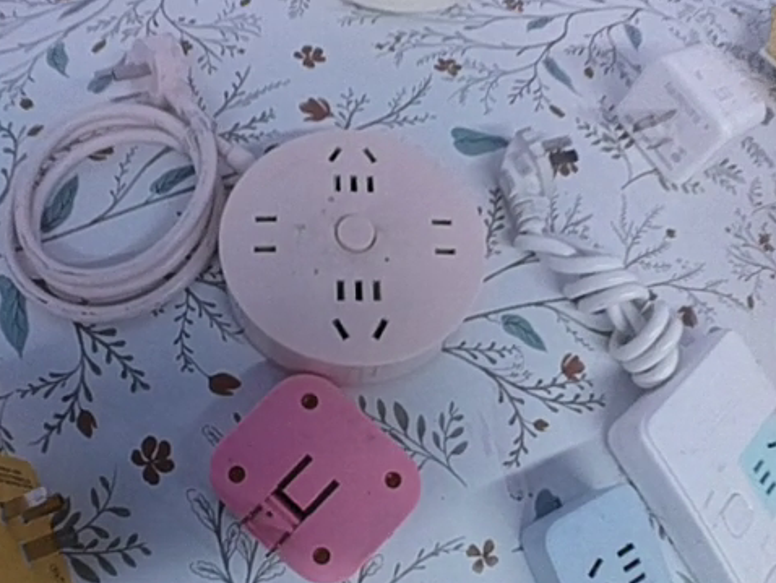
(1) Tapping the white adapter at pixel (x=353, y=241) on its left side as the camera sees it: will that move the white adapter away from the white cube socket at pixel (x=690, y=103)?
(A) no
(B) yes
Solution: A
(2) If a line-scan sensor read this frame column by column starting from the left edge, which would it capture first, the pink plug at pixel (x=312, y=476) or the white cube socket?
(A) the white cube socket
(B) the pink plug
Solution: B
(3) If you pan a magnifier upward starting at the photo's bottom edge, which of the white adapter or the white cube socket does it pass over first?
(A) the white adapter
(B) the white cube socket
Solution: A
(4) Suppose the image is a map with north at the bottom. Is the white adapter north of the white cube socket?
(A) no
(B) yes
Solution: B
